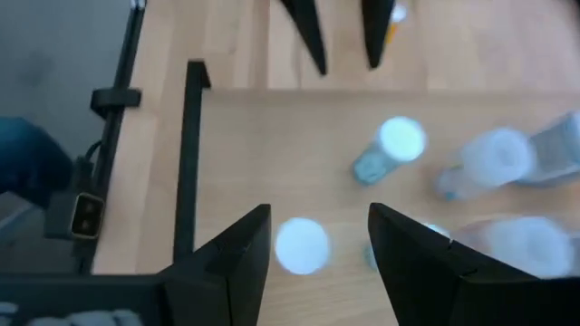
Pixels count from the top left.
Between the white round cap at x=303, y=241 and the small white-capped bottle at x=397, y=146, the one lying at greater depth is the small white-capped bottle.
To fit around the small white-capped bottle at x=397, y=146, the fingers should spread 22 mm.
